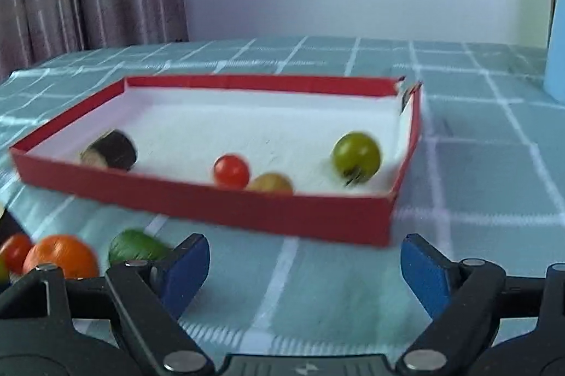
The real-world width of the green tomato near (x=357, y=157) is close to 0.031 meters.
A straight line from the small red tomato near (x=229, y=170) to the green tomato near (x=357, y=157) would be 0.085 meters long.
